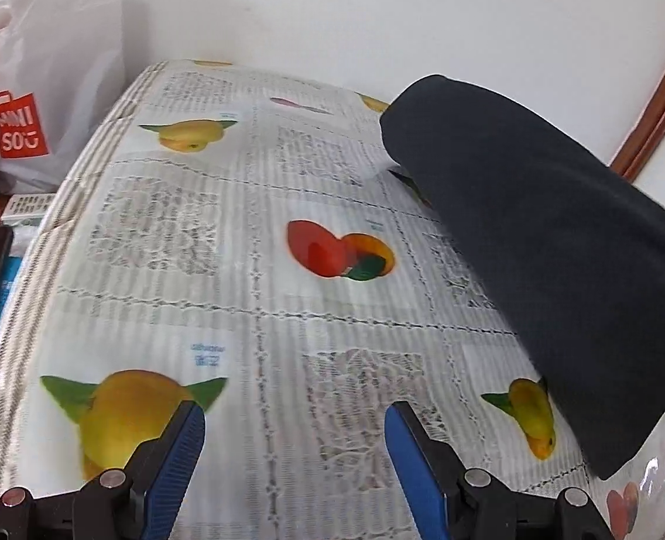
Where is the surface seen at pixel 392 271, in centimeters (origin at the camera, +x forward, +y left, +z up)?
(25.1, -4.2, -0.1)

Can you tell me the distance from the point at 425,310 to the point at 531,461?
127 mm

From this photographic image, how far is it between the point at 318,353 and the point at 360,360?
0.024m

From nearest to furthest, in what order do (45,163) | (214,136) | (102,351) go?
1. (102,351)
2. (214,136)
3. (45,163)

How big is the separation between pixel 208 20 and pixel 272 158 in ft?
0.987

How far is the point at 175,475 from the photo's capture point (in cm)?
7.4

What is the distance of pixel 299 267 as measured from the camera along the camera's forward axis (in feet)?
0.724

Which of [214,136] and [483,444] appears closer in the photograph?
[483,444]

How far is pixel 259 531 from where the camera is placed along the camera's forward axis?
11.3 centimetres

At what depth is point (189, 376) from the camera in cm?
14.9

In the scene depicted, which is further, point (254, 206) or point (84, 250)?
point (254, 206)

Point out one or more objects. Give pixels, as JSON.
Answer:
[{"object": "black knit sweater", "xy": [552, 259]}, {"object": "fruit-print lace plastic cloth", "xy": [206, 283]}]

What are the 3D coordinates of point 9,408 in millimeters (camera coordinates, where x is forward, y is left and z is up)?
(100, 140, -56)

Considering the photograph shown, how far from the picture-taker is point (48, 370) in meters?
0.120

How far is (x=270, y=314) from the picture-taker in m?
0.189

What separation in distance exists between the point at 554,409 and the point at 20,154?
63.6 centimetres

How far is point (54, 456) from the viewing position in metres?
0.097

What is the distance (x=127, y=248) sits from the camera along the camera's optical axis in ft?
0.599
